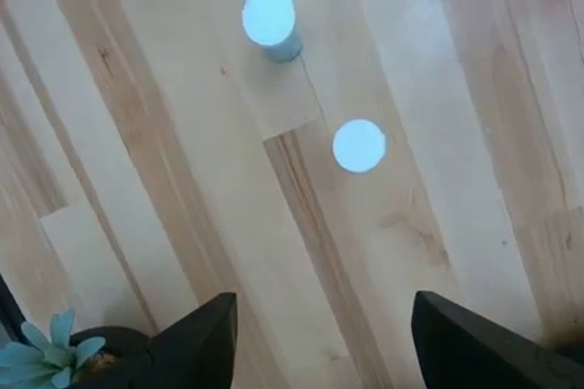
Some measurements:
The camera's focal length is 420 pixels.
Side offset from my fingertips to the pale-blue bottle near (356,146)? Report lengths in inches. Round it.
Right: 1 inch
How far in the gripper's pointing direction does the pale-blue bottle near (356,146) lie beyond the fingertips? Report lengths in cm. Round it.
12 centimeters
